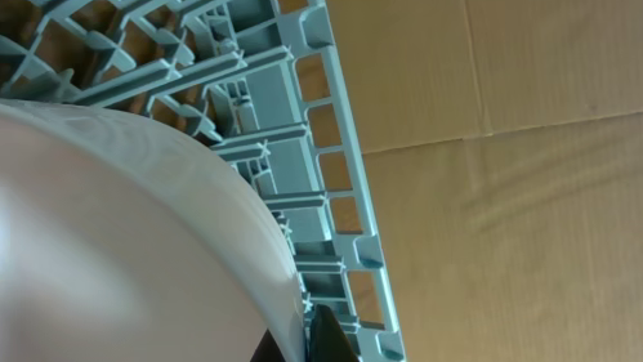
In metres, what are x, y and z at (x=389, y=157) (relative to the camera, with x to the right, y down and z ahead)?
(0.082, -0.028, 0.518)

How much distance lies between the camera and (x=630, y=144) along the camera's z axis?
409 mm

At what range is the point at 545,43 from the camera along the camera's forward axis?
41.7 centimetres

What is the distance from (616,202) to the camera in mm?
427

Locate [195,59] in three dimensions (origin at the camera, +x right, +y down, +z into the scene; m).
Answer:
(-0.098, -0.094, 0.320)

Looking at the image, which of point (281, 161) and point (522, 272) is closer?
point (281, 161)

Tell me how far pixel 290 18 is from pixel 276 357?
0.999 ft

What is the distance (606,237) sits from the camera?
439 millimetres

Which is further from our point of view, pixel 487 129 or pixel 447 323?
pixel 447 323

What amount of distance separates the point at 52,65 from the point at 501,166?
0.424 metres

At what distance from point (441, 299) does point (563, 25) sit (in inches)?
13.13

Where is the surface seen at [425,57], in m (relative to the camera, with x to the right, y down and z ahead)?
(0.114, -0.135, 0.469)

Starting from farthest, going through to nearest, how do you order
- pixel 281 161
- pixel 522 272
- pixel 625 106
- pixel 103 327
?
1. pixel 522 272
2. pixel 625 106
3. pixel 281 161
4. pixel 103 327

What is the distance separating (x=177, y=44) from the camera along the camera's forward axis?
0.291 meters

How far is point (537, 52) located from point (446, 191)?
0.560 ft

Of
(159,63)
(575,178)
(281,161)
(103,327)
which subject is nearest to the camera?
(103,327)

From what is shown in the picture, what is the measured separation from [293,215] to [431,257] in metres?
0.236

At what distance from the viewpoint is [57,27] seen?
227 millimetres

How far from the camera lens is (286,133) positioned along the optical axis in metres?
0.306

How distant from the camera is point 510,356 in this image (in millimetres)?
517

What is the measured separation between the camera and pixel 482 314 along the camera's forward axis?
0.520 metres

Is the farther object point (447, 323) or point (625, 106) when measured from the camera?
point (447, 323)

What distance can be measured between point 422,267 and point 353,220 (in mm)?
212
